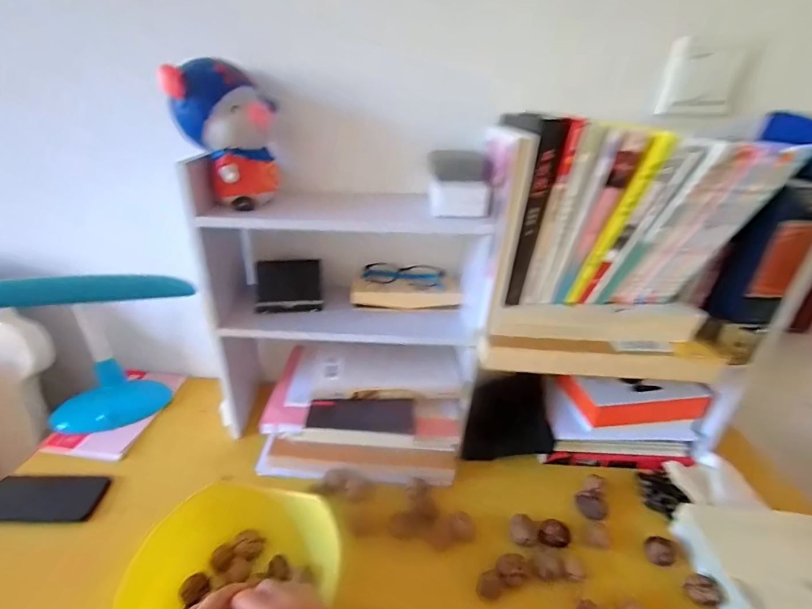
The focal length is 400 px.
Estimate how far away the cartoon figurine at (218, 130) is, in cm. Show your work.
Endpoints: (194, 58), (271, 199)
Real size ~ 20.8 cm
Apparent size = sqrt((271 - 194)**2 + (199 - 58)**2) = 161 px
Distance from the camera = focal length * real size / apparent size = 400 * 20.8 / 161 = 51.7 cm
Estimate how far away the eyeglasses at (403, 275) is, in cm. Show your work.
Endpoints: (361, 272), (445, 277)
Real size ~ 13.3 cm
Apparent size = sqrt((445 - 361)**2 + (277 - 272)**2) = 84 px
Distance from the camera = focal length * real size / apparent size = 400 * 13.3 / 84 = 63.3 cm
